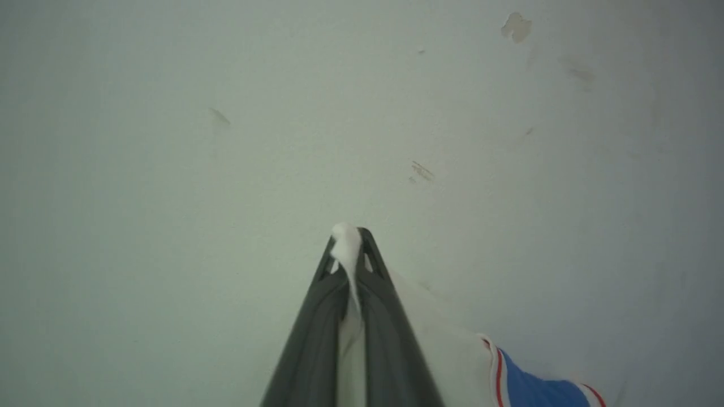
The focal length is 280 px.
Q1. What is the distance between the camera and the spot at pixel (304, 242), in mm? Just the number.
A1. 190

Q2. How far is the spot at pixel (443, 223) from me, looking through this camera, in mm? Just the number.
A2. 209

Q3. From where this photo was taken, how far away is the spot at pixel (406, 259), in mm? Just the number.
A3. 188

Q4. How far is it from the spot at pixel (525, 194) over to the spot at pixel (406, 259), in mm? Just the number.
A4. 107

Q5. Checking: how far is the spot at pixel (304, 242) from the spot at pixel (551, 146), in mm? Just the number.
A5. 199

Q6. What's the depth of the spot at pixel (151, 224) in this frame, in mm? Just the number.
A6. 188

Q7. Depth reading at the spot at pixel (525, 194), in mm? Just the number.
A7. 213

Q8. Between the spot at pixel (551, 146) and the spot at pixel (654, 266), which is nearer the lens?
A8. spot at pixel (654, 266)

